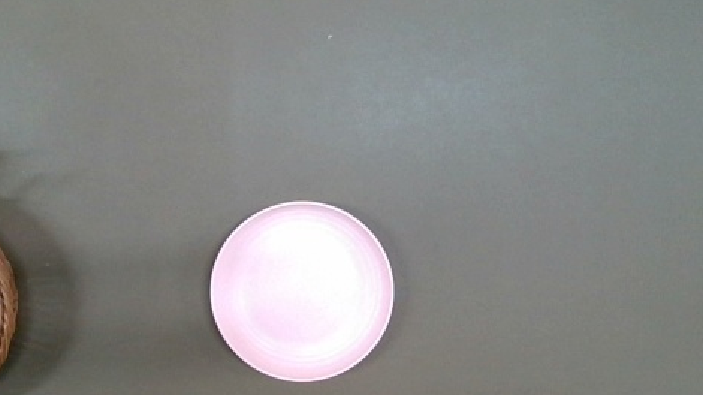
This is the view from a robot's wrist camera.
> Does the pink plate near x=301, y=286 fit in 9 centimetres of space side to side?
no
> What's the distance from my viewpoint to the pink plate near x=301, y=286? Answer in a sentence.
The z-distance from the camera to the pink plate near x=301, y=286 is 0.632 metres.
